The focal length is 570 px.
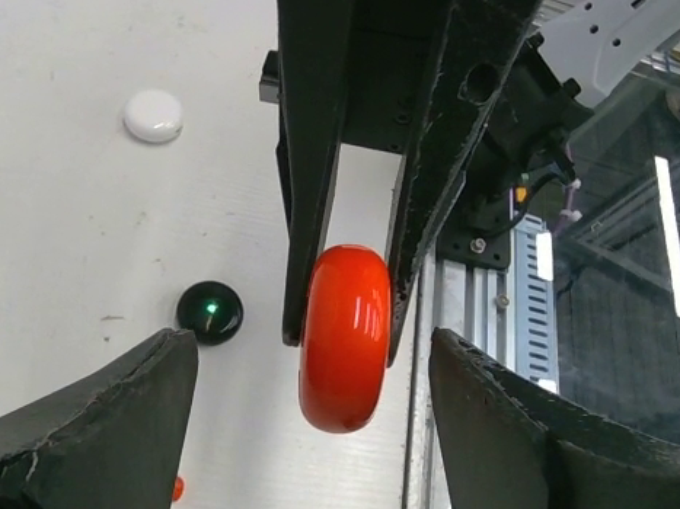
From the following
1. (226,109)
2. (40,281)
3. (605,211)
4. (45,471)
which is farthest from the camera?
(605,211)

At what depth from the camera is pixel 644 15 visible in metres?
0.397

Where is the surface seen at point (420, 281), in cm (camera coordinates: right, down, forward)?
(6.9, 2.4, 50.2)

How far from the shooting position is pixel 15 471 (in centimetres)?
6.1

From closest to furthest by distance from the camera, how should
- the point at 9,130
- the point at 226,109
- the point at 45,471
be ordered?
the point at 45,471, the point at 9,130, the point at 226,109

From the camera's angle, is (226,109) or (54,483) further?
(226,109)

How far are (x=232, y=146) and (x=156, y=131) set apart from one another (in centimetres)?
6.6

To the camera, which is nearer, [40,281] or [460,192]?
[40,281]

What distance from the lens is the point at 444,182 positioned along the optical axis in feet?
0.489

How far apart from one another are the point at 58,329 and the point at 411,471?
0.277 m

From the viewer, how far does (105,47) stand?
0.512m

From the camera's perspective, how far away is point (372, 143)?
0.201 m

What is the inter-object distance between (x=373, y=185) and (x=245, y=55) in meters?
0.179

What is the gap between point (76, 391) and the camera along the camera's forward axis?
0.096 m

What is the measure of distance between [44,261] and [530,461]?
0.414 m

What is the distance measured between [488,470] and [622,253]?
553mm

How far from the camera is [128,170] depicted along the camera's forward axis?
18.25 inches

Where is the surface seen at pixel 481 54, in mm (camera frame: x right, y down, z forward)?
(33, -47, 137)

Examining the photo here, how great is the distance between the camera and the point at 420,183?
149 mm

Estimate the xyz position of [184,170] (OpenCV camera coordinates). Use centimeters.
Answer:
(-13.2, -7.1, 47.8)

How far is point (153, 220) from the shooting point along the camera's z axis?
0.450 meters

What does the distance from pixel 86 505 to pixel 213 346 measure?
34.6cm

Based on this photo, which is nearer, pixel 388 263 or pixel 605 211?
pixel 388 263
